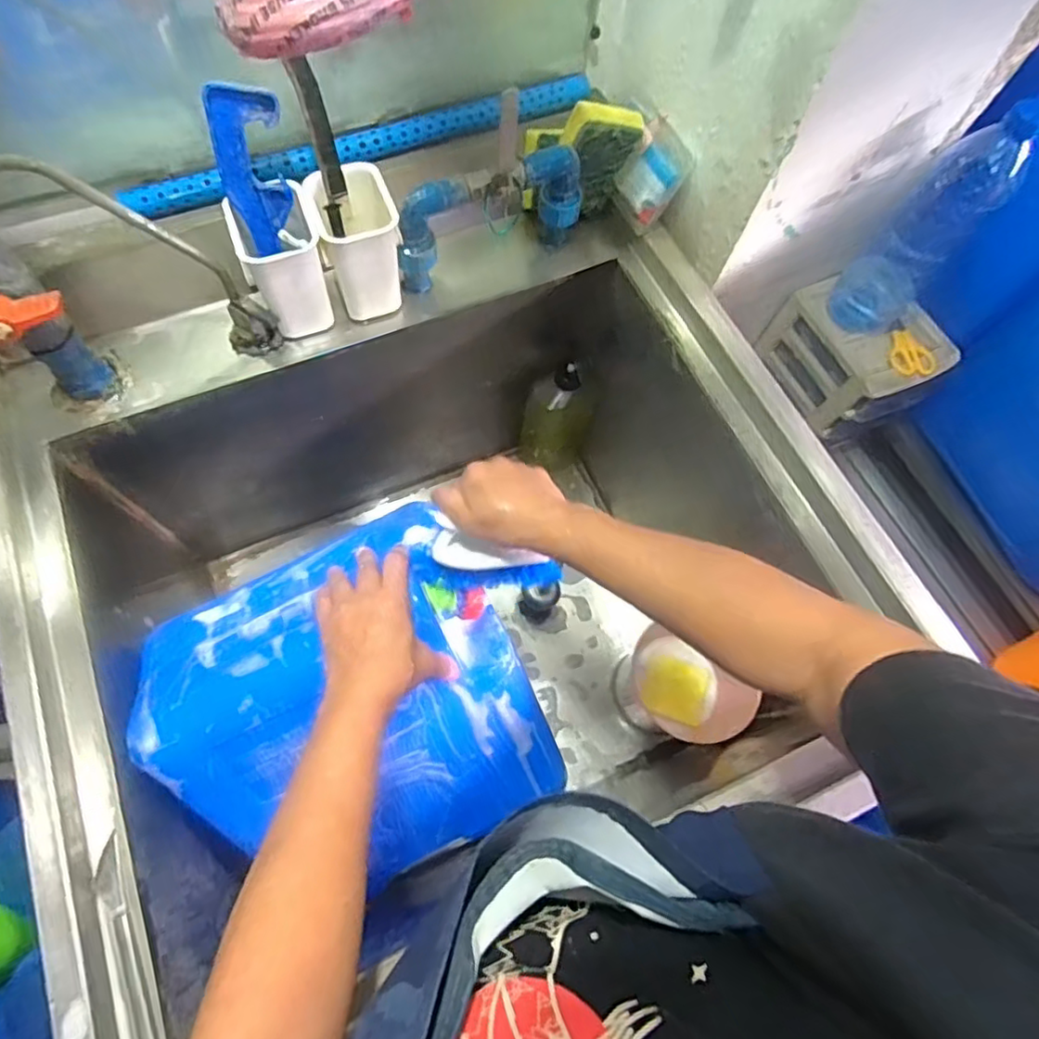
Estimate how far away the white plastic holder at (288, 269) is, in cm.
58.1
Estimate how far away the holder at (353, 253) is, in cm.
59.9
